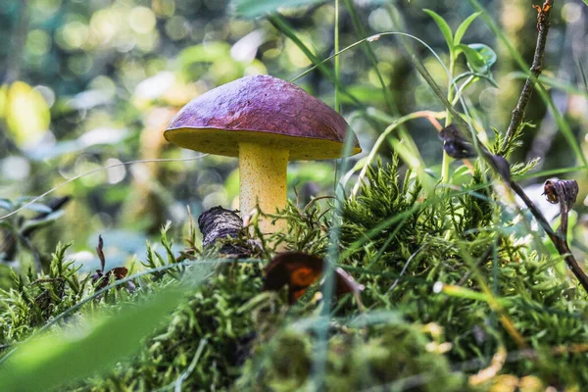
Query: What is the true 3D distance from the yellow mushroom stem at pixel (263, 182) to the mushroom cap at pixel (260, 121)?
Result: 4.2 centimeters
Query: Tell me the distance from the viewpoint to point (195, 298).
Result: 21.4 centimeters
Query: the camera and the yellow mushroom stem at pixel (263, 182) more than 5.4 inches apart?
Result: yes
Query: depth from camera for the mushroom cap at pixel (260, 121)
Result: 25.8 centimeters
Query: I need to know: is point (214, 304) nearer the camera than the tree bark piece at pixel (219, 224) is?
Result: yes
